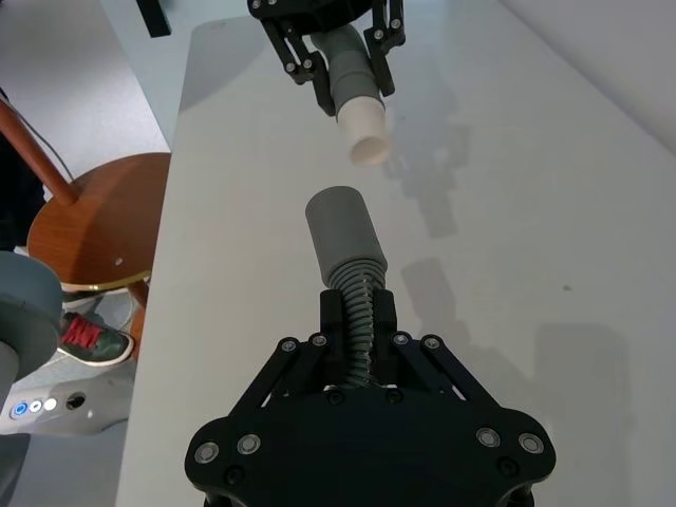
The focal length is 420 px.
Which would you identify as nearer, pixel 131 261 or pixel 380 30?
pixel 380 30

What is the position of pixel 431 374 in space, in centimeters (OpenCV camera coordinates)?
(3.1, 4.1, 14.2)

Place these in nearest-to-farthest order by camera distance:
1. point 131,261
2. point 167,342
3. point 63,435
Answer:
point 167,342 → point 63,435 → point 131,261

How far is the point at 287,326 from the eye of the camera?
0.319 metres

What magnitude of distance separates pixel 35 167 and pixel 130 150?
1.189m

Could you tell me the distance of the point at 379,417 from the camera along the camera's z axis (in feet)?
0.376

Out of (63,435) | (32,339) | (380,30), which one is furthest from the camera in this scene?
(63,435)

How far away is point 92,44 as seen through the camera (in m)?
2.790

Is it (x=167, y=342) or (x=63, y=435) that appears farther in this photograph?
(x=63, y=435)

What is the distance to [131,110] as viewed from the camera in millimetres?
2186

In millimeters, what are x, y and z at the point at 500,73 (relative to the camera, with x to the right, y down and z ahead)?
(202, -227, 519)

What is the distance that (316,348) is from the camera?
0.153 meters

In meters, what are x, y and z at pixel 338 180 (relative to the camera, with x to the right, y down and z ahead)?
(-0.002, -0.076, 0.430)

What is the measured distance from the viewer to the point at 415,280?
1.125ft

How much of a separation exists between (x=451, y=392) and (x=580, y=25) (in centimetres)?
55.4

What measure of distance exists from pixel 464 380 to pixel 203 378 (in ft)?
0.705

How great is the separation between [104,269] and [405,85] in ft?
2.231

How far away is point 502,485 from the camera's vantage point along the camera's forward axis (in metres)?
0.096

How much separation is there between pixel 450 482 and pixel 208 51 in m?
0.706

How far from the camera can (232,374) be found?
0.971 feet

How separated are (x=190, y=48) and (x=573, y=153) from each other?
1.914 ft

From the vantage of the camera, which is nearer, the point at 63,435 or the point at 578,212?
the point at 578,212

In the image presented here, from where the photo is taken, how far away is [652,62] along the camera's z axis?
1.364 feet
